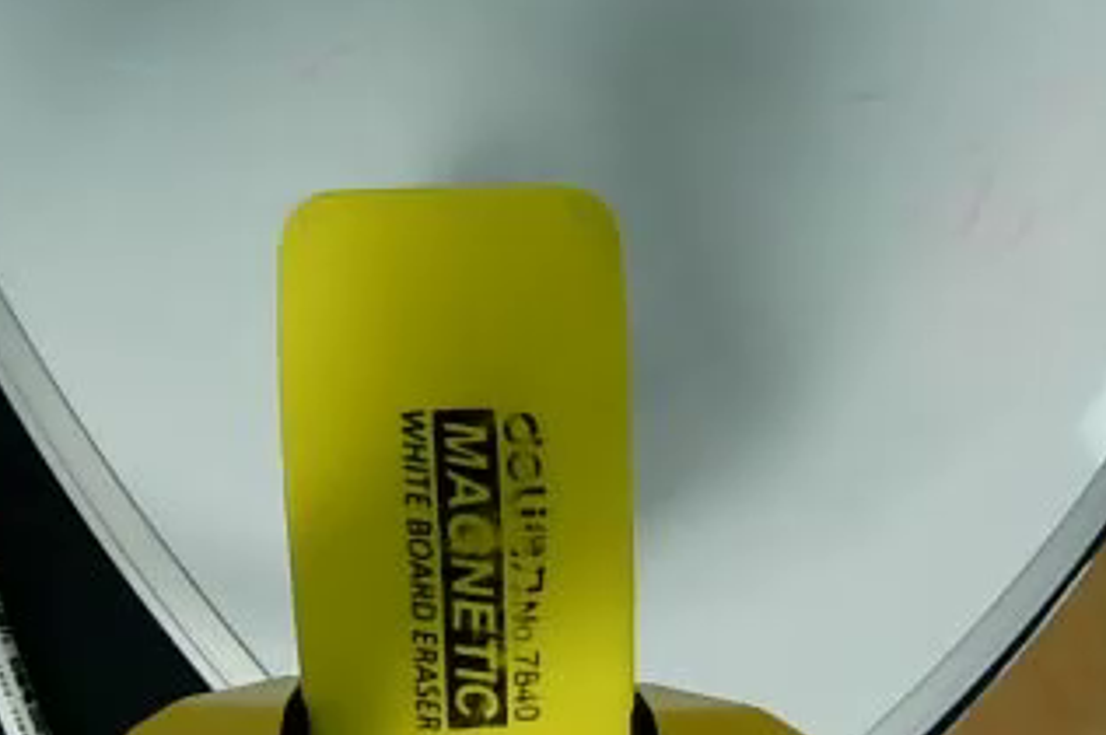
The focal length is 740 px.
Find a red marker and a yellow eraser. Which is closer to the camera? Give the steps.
Red marker: at (12, 691), depth: about 19.3 cm
Yellow eraser: at (456, 337), depth: about 9.4 cm
Comparison: 9.4 < 19.3
Closer: yellow eraser
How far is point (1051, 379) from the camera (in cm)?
18.2
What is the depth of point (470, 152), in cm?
19.7
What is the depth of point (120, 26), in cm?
20.6
